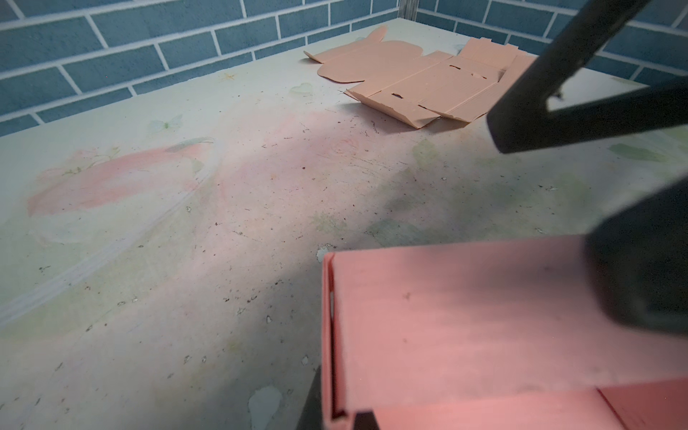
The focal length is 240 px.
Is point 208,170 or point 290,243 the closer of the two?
point 290,243

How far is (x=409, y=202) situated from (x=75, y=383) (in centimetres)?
26.8

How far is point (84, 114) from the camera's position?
34.4 centimetres

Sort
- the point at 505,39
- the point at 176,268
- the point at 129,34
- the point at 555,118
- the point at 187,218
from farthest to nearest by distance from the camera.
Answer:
the point at 505,39, the point at 129,34, the point at 187,218, the point at 176,268, the point at 555,118

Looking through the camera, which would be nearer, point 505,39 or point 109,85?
point 109,85

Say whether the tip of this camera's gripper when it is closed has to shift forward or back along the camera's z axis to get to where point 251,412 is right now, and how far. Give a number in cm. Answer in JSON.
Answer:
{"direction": "forward", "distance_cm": 4.2}

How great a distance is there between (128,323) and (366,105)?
33.9 centimetres

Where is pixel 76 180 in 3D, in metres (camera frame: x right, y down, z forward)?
(-0.278, -0.056, 0.260)

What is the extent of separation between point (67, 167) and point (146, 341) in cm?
25.3

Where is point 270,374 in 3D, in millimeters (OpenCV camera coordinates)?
(-39, 79, 146)

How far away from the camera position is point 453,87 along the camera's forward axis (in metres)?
0.36

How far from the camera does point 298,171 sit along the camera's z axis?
0.26 m

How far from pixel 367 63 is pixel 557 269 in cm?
46.0

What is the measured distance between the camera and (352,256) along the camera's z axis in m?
0.07

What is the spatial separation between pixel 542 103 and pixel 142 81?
536 mm

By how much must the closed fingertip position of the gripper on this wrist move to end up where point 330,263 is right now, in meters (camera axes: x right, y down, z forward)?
(-0.001, -0.043, -0.023)

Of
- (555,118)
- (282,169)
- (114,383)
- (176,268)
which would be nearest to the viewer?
(555,118)

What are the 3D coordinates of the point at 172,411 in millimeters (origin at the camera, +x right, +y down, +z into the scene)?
(-92, 93, 137)

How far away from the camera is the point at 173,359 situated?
15.3cm

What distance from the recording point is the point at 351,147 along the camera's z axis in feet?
0.92

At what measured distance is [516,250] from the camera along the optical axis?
69mm

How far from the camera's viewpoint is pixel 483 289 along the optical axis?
0.201 ft

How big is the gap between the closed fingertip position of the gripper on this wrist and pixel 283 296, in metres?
0.09

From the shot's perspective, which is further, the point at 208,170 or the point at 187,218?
the point at 208,170

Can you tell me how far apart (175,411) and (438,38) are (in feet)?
2.18

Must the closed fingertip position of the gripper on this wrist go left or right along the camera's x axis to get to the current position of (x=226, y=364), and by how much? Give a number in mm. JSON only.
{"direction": "left", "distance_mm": 66}

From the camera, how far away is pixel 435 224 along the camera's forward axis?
21.0 cm
